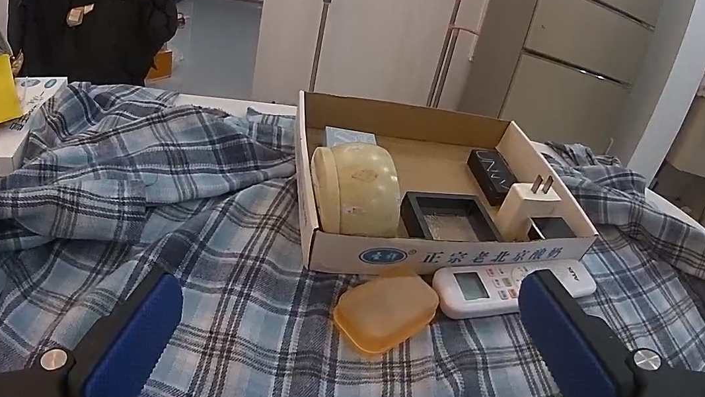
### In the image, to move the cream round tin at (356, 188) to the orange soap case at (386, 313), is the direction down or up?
down

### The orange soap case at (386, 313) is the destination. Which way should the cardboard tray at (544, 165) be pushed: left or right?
left

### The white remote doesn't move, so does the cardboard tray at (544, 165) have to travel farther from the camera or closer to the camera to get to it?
closer

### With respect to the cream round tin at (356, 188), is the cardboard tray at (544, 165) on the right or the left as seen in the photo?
right

